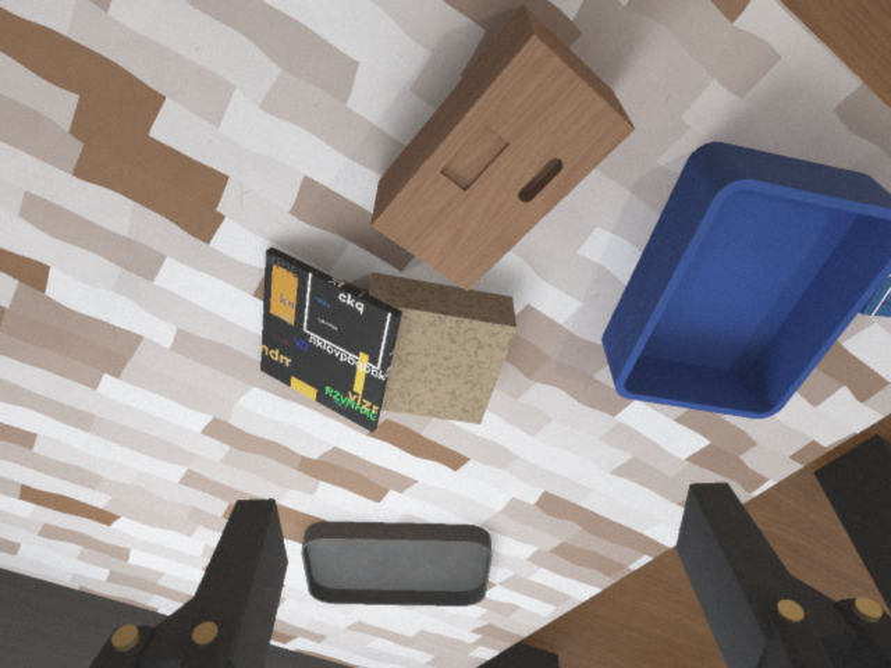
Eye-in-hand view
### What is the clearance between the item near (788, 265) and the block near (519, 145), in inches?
2.7

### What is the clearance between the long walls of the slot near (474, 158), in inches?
0.7

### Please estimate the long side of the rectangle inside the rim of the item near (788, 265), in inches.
6.6

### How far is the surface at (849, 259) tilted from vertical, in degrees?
0

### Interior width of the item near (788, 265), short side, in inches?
4.7

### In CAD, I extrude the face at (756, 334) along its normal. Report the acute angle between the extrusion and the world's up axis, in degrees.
0

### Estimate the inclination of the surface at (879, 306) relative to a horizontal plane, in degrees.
1

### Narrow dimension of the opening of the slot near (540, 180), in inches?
0.4

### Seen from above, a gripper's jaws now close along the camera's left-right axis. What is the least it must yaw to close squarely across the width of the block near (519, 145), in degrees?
39

